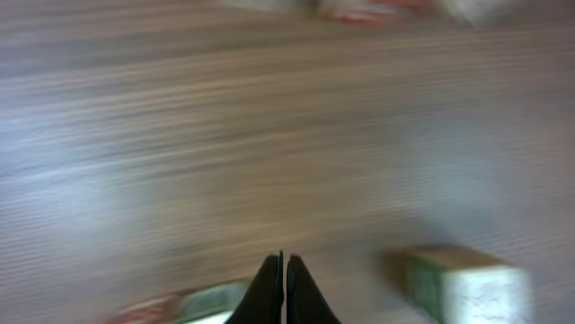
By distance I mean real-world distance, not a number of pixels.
The distance from the point at (127,253) to the point at (190,175) is 4.5 cm.
In this image, the point at (516,109) is behind the point at (156,247) by roughly 2.4 cm.
In this image, the depth of the point at (183,243) is roughly 13.3 cm.
Measured in 3D, the distance from the point at (156,247) to the point at (516,109) is 19.6 cm.
The vector from the point at (187,101) to the point at (374,266) has a length of 12.0 cm.
The image puts the point at (187,101) at a depth of 13.5 cm.
The image puts the point at (190,175) at a depth of 13.4 cm.
The point at (127,253) sits 13.0 cm from the camera.
